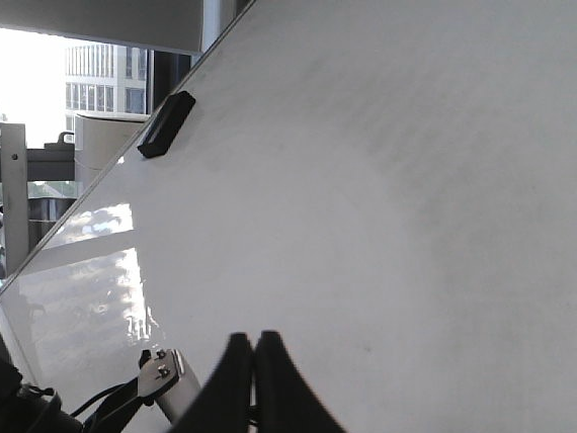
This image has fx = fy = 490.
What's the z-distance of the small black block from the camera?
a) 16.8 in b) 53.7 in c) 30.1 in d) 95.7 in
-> c) 30.1 in
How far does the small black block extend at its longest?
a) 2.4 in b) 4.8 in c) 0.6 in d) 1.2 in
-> b) 4.8 in
